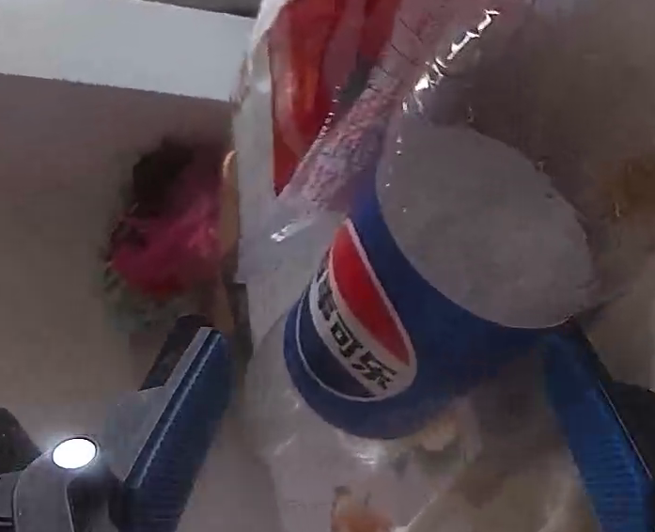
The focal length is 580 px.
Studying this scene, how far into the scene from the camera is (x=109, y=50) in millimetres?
1184

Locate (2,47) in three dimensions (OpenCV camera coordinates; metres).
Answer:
(-0.745, -0.457, 1.081)

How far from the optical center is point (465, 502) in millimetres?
179

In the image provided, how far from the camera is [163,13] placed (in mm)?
1290

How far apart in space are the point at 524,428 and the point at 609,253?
60 millimetres

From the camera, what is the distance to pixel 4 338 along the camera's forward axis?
144.5cm

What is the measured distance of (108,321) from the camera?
4.950ft

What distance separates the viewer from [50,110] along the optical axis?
3.901 feet

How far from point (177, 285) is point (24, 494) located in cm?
124.1

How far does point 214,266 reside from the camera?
1.240m

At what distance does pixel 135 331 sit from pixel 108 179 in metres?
0.404

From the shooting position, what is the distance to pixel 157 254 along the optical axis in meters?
1.230

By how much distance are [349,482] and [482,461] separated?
0.109m

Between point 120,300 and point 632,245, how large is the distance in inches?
54.07

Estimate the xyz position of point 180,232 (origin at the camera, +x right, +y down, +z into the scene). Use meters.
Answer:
(-0.319, -0.067, 1.229)

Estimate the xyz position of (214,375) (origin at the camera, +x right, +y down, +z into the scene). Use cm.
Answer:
(-2.1, 2.1, 10.6)

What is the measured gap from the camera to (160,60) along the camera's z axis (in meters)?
1.224
